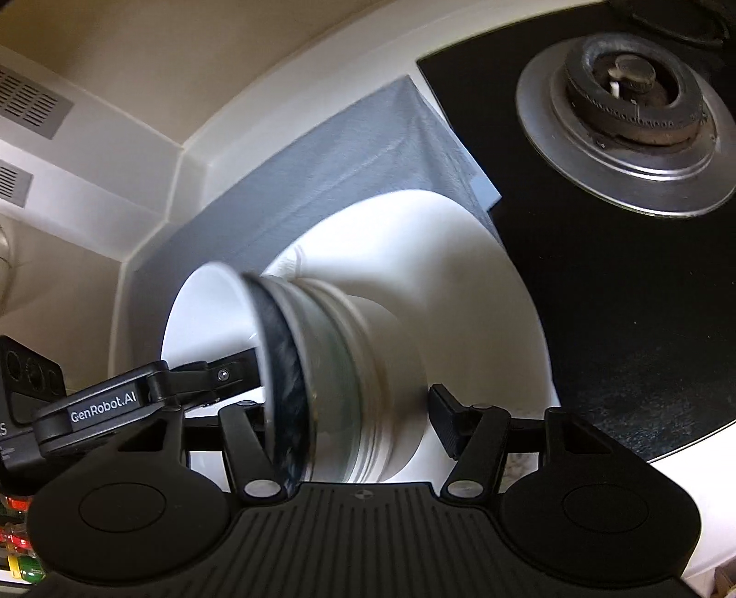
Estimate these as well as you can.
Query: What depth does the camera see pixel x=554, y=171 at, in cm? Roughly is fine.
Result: 22 cm.
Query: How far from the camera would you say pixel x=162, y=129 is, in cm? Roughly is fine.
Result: Close to 45 cm.
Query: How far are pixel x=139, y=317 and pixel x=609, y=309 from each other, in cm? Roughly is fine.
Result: About 59 cm.
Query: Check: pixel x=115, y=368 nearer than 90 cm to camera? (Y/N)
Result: Y.
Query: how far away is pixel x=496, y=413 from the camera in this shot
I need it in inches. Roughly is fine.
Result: Around 4 in.
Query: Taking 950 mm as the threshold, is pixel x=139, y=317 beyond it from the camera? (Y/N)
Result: N.
